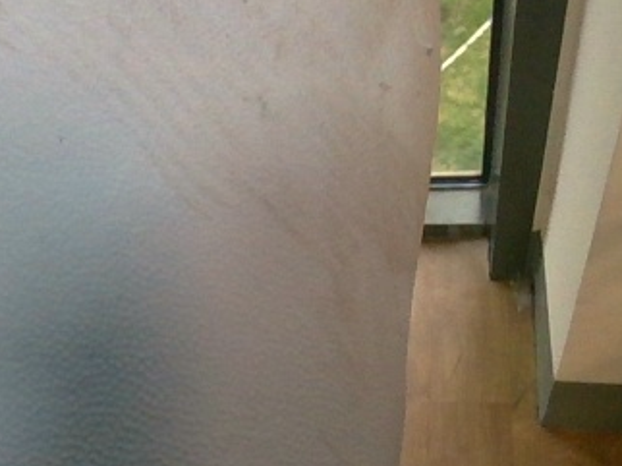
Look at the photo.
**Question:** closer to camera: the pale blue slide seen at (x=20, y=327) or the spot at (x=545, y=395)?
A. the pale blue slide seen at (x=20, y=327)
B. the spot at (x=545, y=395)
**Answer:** A. the pale blue slide seen at (x=20, y=327)

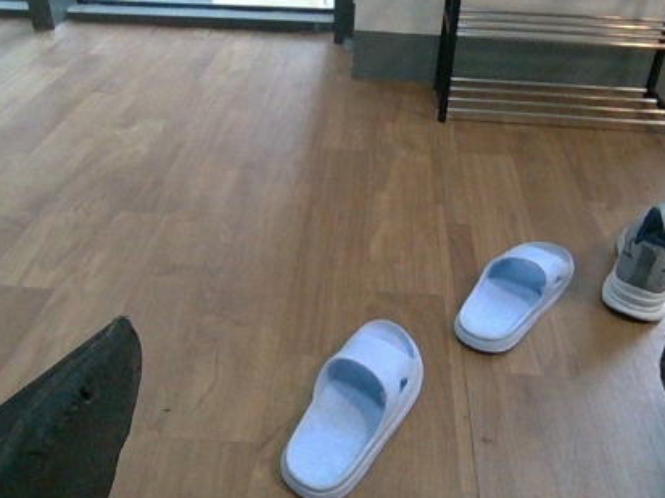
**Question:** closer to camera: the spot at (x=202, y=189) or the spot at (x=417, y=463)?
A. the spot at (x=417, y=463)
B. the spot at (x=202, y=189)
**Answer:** A. the spot at (x=417, y=463)

